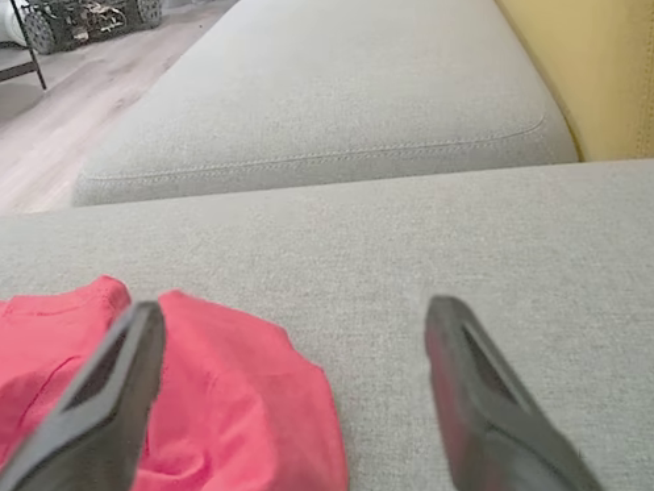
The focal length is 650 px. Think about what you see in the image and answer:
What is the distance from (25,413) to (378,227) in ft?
0.80

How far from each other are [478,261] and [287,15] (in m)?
0.88

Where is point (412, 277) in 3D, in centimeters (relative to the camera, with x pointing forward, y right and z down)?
(35.9, 4.7, 1.8)

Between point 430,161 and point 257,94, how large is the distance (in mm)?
240

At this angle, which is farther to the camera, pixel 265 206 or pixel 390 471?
pixel 265 206

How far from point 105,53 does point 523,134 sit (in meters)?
2.75

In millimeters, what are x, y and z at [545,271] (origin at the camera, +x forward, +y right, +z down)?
(349, 115, 14)

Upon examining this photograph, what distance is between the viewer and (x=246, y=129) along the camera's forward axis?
71.2 cm

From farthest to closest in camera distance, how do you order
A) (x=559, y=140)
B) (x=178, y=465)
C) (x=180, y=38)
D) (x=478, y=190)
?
1. (x=180, y=38)
2. (x=559, y=140)
3. (x=478, y=190)
4. (x=178, y=465)

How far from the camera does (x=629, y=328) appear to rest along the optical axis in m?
0.30

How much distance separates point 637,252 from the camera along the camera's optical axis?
358 millimetres

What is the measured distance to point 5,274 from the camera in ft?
1.45

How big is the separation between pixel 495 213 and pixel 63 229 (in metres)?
0.33

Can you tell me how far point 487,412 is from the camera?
0.08 m

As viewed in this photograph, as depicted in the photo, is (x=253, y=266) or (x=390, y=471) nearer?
(x=390, y=471)

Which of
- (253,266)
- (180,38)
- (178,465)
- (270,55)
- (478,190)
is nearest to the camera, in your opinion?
(178,465)

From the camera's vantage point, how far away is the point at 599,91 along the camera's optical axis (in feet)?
2.07

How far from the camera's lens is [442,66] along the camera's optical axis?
30.30 inches

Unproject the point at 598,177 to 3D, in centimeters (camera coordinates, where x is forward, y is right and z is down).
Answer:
(45.4, 18.4, -4.6)

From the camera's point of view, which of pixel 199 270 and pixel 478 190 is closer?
pixel 199 270

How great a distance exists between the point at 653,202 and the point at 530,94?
0.33 meters

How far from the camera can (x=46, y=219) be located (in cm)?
54.5

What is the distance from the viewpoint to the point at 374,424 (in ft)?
0.90
